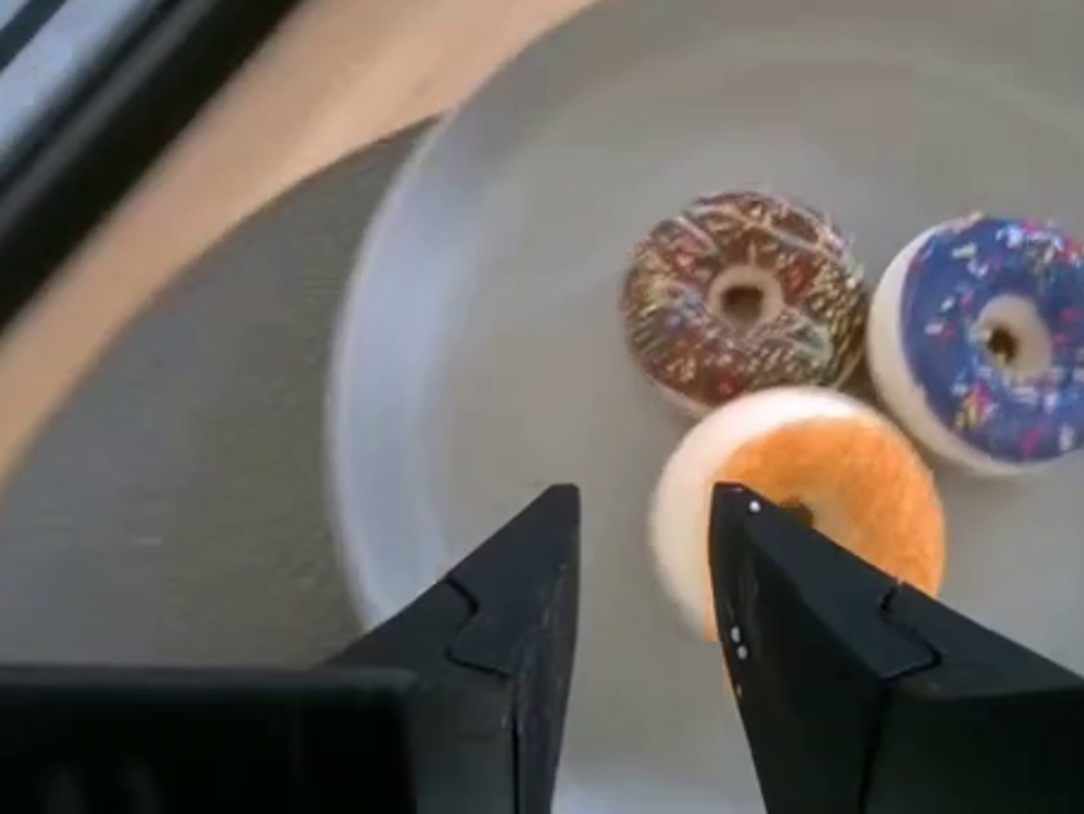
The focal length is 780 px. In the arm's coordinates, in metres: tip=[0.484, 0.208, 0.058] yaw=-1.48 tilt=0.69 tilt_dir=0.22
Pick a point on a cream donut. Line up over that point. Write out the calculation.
Cream donut: pixel (790, 441)
Where the gripper would land: (652, 549)
Error right in the image ≈ 0.024 m
Error up in the image ≈ 0.016 m
Image right, in the arm's axes = (cos(yaw), sin(yaw)) = (cos(-1.48), sin(-1.48)) = (0.091, -0.996)
Image up, in the arm's axes = (-sin(yaw), cos(yaw)) = (0.996, 0.091)
Move = error right × image right + error up × image up = 0.024 × (0.091, -0.996) + 0.016 × (0.996, 0.091) = (0.018, -0.022) m
Target = tip + move = (0.484, 0.208) + (0.018, -0.022) = (0.502, 0.186) m
Length of the move = √(0.018² + (-0.022)²) = 0.028 m
Lined up before the move (within 0.02 m)? 0.028 ≥ 0.02, so no
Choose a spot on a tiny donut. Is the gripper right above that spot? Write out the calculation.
Tiny donut: pixel (743, 288)
Where the gripper would land: (652, 549)
Error right in the image ≈ 0.020 m
Error up in the image ≈ 0.049 m
Image right, in the arm's axes = (cos(yaw), sin(yaw)) = (cos(-1.48), sin(-1.48)) = (0.091, -0.996)
Image up, in the arm's axes = (-sin(yaw), cos(yaw)) = (0.996, 0.091)
Move = error right × image right + error up × image up = 0.020 × (0.091, -0.996) + 0.049 × (0.996, 0.091) = (0.051, -0.015) m
Target = tip + move = (0.484, 0.208) + (0.051, -0.015) = (0.535, 0.193) m
Length of the move = √(0.051² + (-0.015)²) = 0.053 m
Lined up (within 0.02 m)? 0.053 ≥ 0.02, so no
